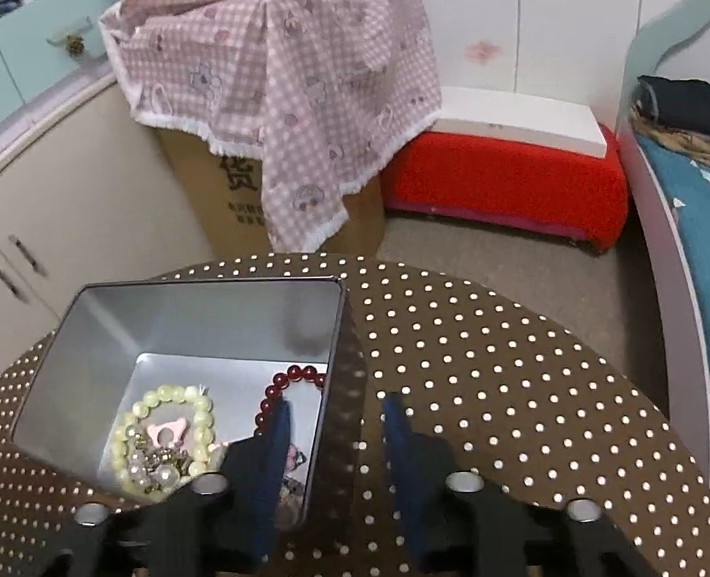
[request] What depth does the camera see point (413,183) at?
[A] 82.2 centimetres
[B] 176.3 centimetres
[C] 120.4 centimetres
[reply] C
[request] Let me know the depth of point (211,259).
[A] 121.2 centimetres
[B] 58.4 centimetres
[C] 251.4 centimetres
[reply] A
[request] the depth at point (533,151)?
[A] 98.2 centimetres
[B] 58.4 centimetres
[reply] A
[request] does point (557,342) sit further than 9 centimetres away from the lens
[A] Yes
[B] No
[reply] A
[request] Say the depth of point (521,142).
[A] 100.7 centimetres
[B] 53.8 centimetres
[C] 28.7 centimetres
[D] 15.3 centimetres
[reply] A
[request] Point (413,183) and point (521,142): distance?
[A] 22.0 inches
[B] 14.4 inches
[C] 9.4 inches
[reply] B
